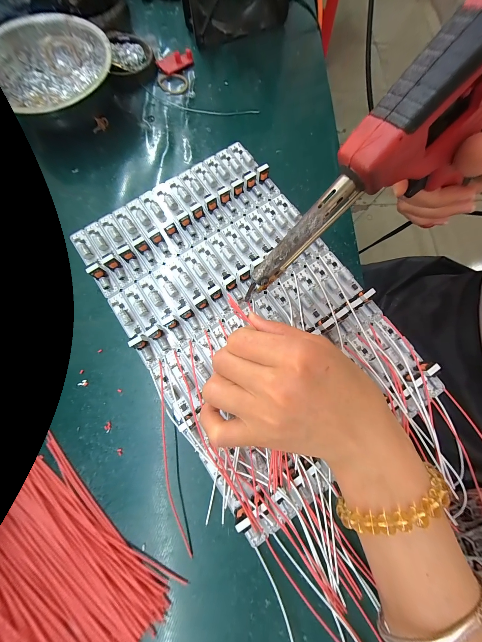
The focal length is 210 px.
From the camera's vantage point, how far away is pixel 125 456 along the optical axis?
0.549ft

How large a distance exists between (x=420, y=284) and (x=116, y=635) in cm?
46.6

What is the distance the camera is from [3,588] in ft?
0.465

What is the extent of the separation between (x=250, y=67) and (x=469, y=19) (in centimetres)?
26.3

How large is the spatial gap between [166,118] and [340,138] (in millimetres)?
1414

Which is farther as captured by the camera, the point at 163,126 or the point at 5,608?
the point at 163,126

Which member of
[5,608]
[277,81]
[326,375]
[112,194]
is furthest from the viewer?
[277,81]

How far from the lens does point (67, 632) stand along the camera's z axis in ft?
0.463

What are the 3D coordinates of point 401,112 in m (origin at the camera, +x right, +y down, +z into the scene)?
(0.077, -0.101, 0.103)

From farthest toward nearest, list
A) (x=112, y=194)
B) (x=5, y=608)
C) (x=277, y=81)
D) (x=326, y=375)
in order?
1. (x=277, y=81)
2. (x=112, y=194)
3. (x=5, y=608)
4. (x=326, y=375)

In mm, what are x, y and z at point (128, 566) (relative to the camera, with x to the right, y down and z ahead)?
(-80, 174, 152)

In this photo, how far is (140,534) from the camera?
0.521 feet

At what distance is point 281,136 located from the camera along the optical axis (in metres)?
0.232

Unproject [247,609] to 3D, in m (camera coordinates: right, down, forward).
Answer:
(0.005, 0.199, 0.147)

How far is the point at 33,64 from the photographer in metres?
0.232

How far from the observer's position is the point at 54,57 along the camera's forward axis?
9.30 inches

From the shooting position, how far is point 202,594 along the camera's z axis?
0.150m

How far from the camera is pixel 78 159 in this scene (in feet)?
0.740

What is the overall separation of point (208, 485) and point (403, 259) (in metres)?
0.415

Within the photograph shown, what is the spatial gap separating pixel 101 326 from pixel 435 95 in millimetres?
252

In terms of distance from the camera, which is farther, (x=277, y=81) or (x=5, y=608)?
(x=277, y=81)

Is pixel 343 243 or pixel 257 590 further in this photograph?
pixel 343 243

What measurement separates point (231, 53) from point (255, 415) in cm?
40.7
